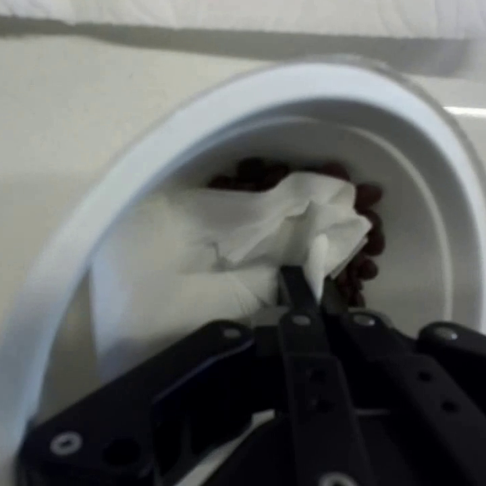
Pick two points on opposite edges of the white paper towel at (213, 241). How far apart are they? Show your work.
Real size ≈ 4.6 cm
Endpoints: (193, 189), (242, 317)
Apparent size = √((242 - 193)² + (317 - 189)²) = 137 px
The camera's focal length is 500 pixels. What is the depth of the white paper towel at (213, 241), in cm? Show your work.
Depth = focal length · real size / apparent size = 500 · 4.6 / 137 = 16.8 cm
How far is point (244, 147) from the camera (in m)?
0.148
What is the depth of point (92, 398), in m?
0.097
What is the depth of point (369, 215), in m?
0.169
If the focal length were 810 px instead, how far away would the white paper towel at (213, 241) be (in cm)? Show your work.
Depth = focal length · real size / apparent size = 810 · 4.6 / 137 = 27.2 cm
